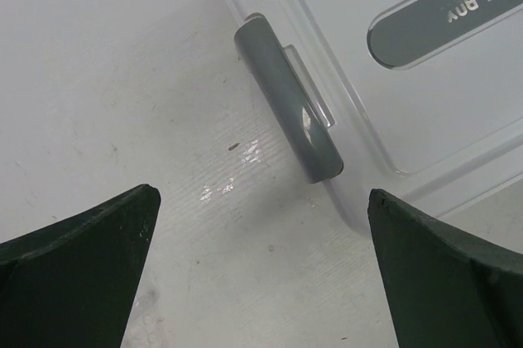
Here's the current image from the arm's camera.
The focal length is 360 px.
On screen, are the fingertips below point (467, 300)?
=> No.
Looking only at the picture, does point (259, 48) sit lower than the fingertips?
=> No.
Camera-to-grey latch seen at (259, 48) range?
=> Around 0.213 m.
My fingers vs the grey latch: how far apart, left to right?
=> Left 0.005 m.
